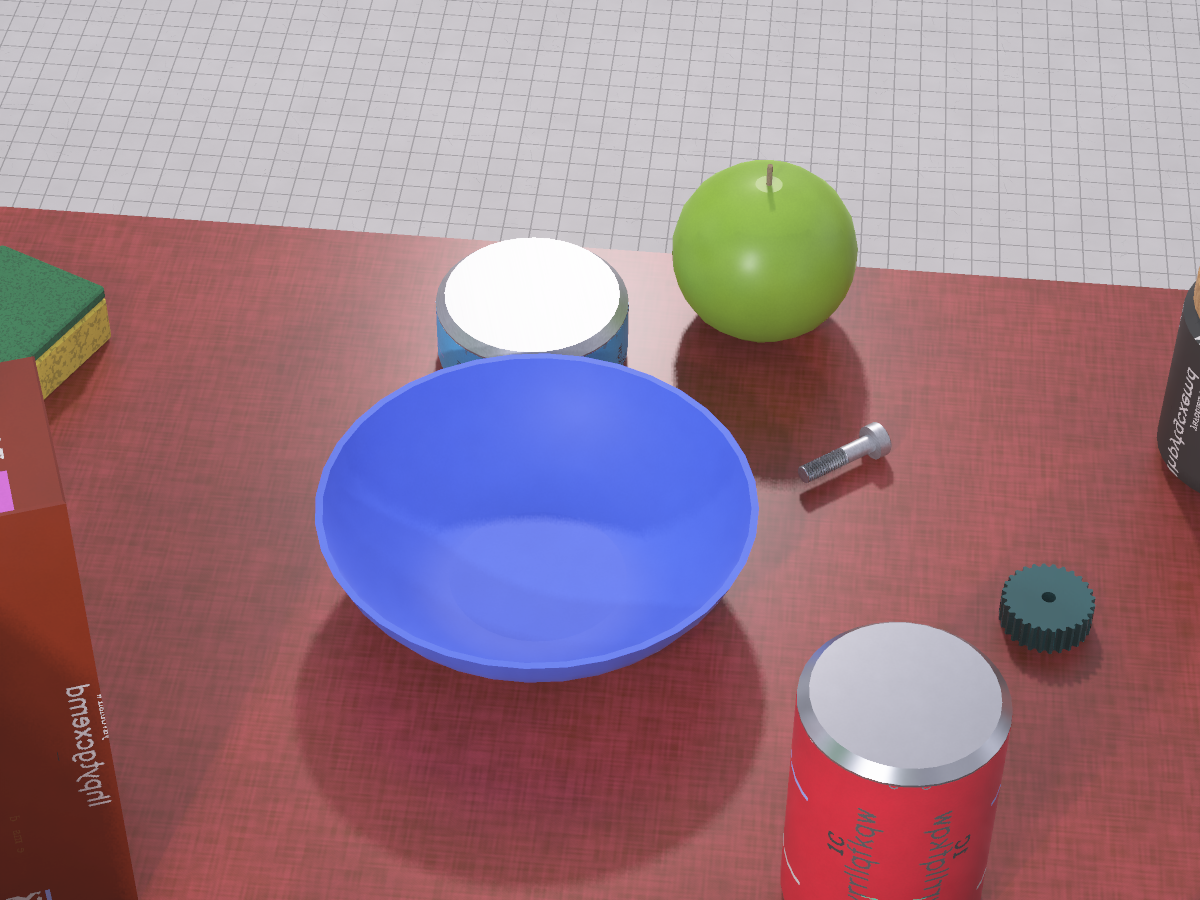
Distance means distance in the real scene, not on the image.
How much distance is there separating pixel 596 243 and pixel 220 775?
1641mm

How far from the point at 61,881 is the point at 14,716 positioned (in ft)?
0.304

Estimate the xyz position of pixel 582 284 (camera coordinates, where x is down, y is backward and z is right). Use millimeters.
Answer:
(-73, -1194, -8)

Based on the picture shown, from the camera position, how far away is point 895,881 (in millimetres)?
939

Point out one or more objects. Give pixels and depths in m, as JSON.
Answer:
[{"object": "bowl", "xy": [536, 516], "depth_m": 1.135}]

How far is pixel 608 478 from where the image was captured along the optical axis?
1.141 meters

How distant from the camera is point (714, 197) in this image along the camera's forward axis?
3.882 feet

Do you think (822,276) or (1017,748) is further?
(822,276)

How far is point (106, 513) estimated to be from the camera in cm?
113.9

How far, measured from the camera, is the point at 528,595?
1.102 m

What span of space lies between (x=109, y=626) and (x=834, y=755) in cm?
33.4

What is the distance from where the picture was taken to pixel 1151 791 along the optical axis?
1.037 metres

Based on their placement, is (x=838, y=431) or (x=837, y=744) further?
(x=838, y=431)

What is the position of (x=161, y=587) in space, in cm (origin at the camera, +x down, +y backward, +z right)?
(5.6, -110.9, -18.0)

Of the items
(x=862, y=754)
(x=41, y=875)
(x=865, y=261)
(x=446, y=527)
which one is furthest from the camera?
(x=865, y=261)

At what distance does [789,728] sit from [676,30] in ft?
6.306

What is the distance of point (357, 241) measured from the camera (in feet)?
4.164

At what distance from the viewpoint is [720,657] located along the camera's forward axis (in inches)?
42.69
